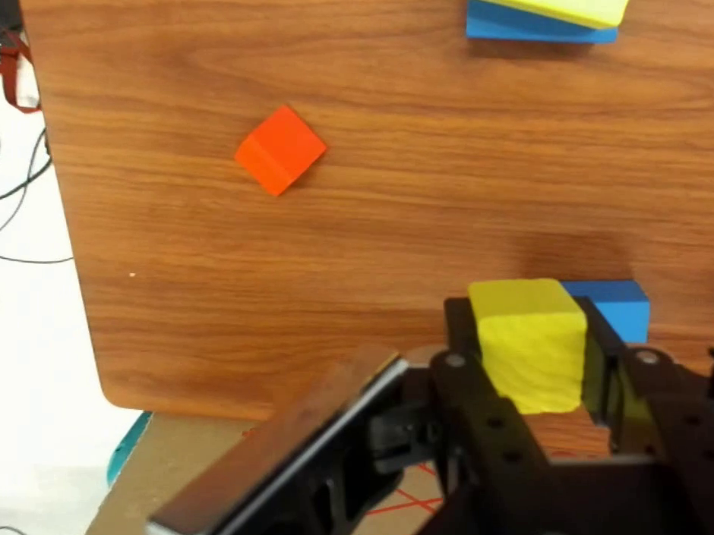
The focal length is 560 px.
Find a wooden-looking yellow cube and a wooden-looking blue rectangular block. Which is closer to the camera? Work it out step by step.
Wooden-looking yellow cube: at (529, 323), depth ≈ 14.9 cm
Wooden-looking blue rectangular block: at (623, 306), depth ≈ 28.8 cm
Depths: 14.9 < 28.8
Closer: wooden-looking yellow cube
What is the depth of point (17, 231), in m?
1.125
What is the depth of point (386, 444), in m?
0.118
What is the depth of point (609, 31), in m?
0.246
